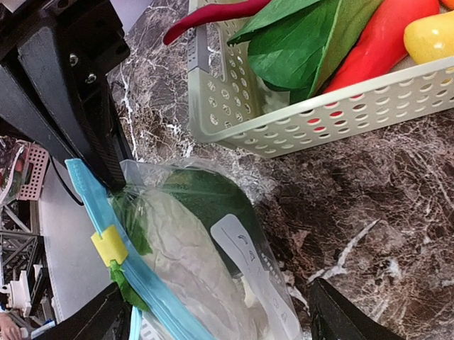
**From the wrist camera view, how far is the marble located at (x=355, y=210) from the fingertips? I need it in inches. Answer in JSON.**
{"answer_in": 4.8}

